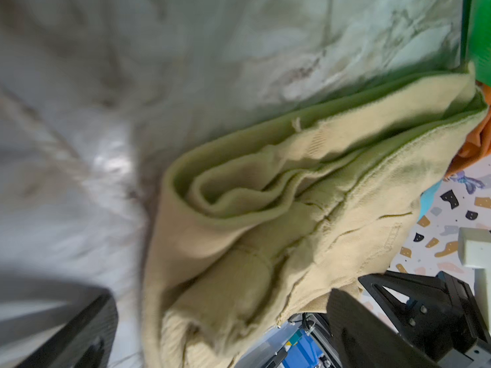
Robot, is the cloth at [479, 144] under 200 millimeters from your finger tips?
No

